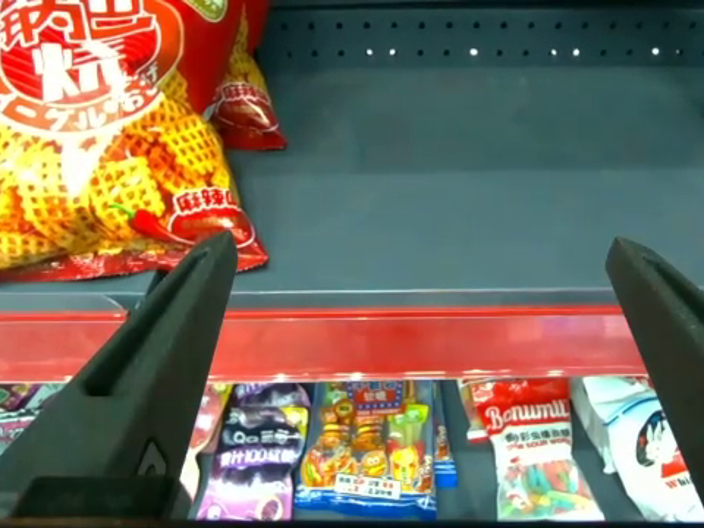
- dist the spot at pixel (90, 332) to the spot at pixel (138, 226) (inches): 2.2
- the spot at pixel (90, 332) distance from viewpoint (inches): 9.1
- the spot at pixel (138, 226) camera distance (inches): 8.6
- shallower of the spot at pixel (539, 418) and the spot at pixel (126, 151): spot at pixel (126, 151)
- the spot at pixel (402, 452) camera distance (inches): 19.6
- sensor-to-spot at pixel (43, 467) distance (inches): 2.6
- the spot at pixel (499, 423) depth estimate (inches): 20.3
